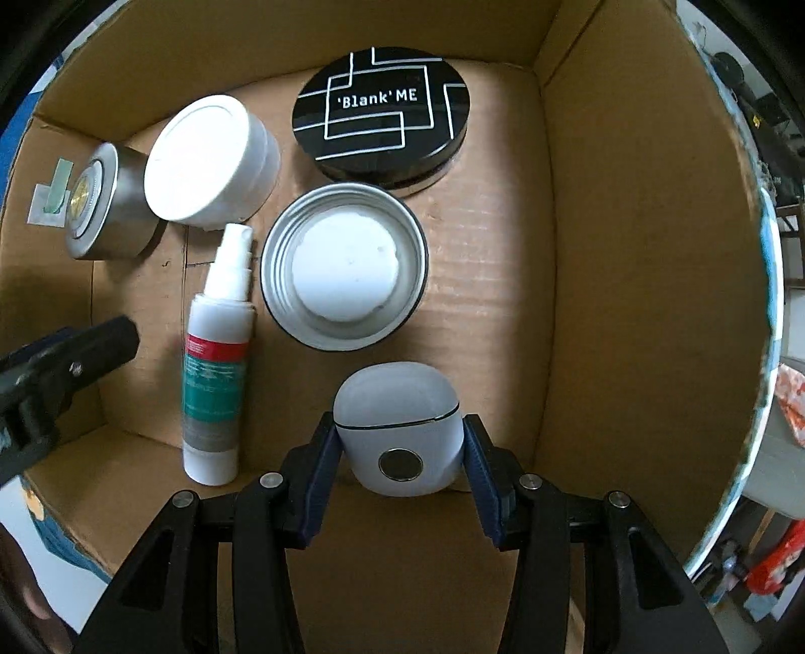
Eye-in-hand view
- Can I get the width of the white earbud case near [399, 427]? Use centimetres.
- 3.9 cm.
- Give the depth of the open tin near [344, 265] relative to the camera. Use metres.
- 0.111 m.
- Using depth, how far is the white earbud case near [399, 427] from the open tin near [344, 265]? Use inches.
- 2.4 in.
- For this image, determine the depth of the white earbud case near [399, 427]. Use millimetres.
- 88 mm.
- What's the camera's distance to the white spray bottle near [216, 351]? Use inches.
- 4.8 in.
